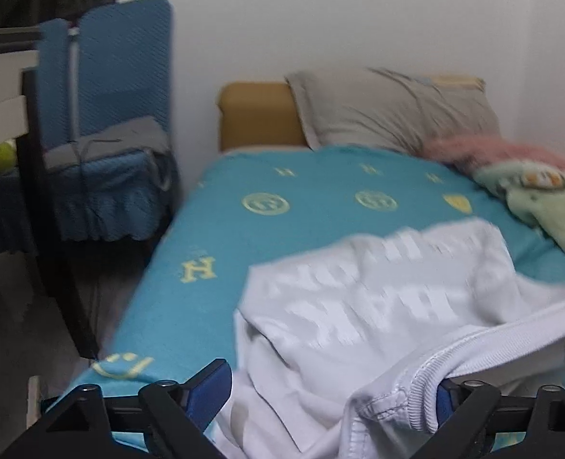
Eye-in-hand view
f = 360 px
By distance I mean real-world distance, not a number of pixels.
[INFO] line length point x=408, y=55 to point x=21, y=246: 1366 millimetres.
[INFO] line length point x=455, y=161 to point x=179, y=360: 867 millimetres.
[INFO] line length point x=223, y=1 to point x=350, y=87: 534 millimetres.
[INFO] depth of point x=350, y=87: 954 millimetres.
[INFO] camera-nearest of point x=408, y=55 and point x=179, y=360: Point x=179, y=360.
